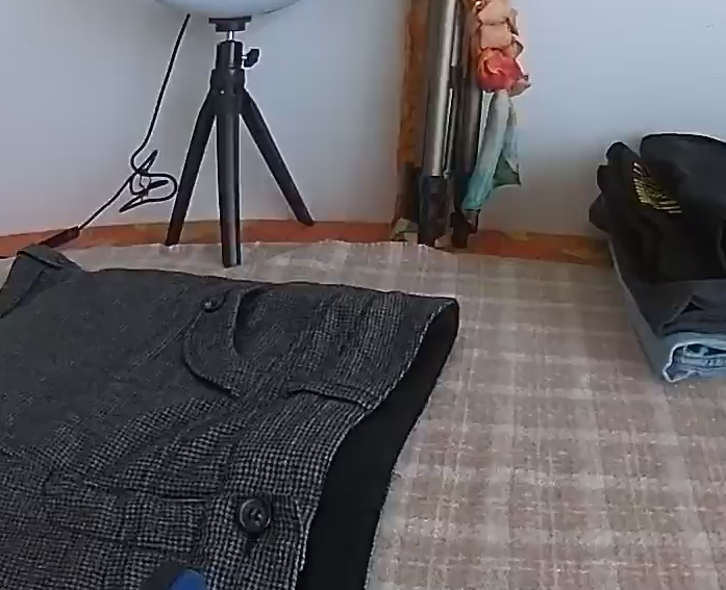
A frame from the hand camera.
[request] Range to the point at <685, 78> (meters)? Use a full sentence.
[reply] From where the picture was taken, the point at <685, 78> is about 0.546 m away.
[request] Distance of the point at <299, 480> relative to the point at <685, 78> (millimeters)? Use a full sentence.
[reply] The direct distance between the point at <685, 78> and the point at <299, 480> works out to 521 mm.
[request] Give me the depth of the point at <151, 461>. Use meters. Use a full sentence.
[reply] Relative to the camera, the point at <151, 461> sits at a depth of 0.295 m.
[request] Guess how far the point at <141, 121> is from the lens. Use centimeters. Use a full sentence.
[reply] From where the picture was taken, the point at <141, 121> is about 66.1 cm away.
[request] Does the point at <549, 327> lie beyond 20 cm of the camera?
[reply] yep
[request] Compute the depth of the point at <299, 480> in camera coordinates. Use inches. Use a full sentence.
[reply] The camera is separated from the point at <299, 480> by 11.1 in.
